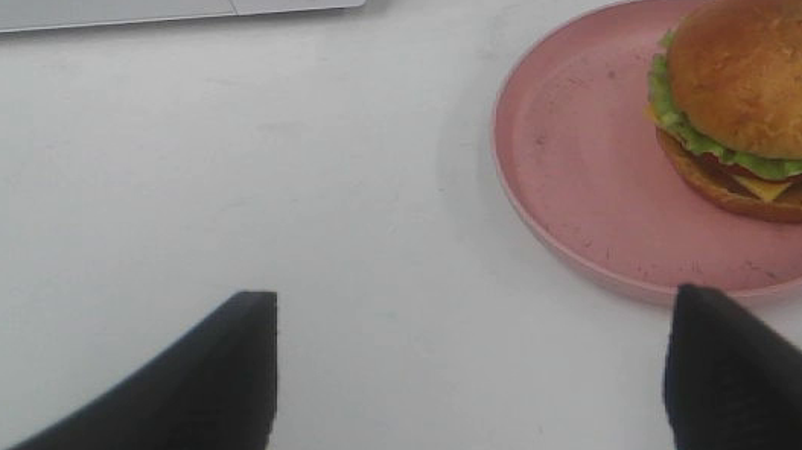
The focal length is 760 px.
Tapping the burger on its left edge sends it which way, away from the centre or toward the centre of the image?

away from the centre

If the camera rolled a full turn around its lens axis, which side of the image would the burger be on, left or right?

right

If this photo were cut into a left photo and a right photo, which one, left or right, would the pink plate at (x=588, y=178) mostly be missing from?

left

